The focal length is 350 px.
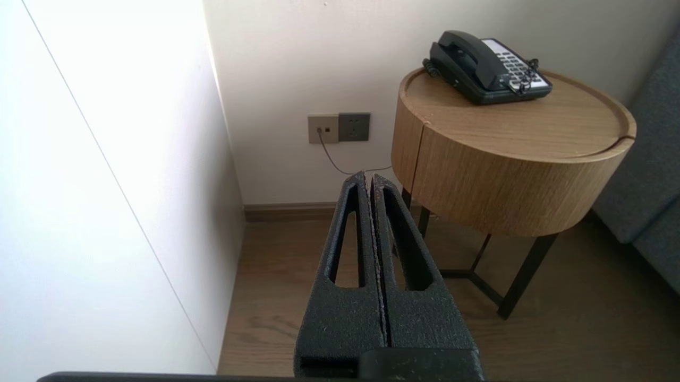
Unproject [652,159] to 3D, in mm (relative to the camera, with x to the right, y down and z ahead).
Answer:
(819, -98, 890)

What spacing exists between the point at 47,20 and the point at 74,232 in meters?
0.20

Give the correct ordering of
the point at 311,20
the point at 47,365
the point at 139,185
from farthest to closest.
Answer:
the point at 311,20
the point at 139,185
the point at 47,365

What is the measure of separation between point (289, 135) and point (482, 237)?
29.09 inches

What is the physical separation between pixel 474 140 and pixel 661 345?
0.87m

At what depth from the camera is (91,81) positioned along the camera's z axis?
0.37 metres

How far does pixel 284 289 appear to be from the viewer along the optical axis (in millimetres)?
1021

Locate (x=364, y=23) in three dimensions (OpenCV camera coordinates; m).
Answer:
(0.055, -0.405, 0.797)

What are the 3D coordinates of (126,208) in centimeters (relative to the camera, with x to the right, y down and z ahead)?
(-27.8, 1.5, 44.2)

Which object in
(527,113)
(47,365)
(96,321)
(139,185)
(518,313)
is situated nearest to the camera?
(47,365)

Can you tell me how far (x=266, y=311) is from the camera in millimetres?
973

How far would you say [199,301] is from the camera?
719 mm

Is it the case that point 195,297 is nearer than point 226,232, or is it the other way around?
point 195,297

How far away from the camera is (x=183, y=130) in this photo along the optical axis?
63.9 centimetres

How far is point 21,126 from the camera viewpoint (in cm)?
28.0

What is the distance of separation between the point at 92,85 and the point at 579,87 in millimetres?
825

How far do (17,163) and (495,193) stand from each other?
56.9 cm

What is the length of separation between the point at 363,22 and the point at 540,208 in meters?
0.56

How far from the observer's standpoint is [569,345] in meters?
0.89

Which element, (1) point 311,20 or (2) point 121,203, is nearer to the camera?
(2) point 121,203

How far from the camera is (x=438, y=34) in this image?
831 millimetres

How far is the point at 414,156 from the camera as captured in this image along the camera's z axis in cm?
62.1

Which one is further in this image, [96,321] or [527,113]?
[527,113]
